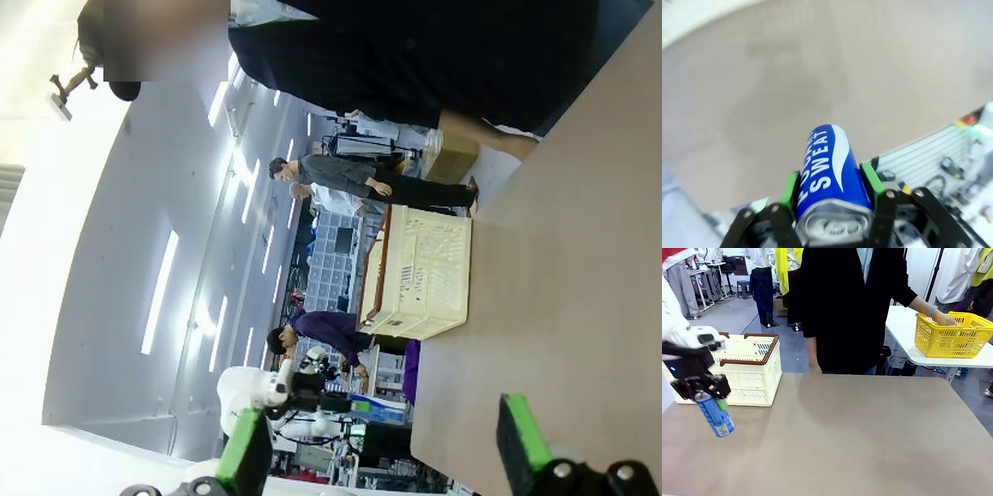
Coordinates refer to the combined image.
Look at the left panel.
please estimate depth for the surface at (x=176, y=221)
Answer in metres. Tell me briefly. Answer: It's about 3.34 meters away.
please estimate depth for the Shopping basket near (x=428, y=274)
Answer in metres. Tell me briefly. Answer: It's about 0.93 meters away.
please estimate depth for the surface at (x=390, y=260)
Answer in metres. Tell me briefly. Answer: It's about 0.93 meters away.
